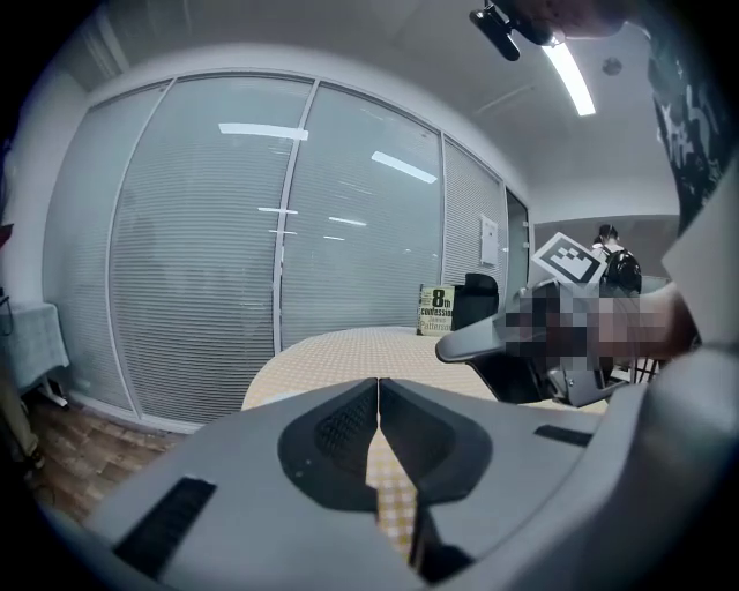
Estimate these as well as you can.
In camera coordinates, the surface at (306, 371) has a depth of 0.431 meters.
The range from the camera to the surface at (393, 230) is 1.071 meters.
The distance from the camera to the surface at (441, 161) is 1.201 meters.
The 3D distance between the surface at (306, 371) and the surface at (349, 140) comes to 1.267 meters.
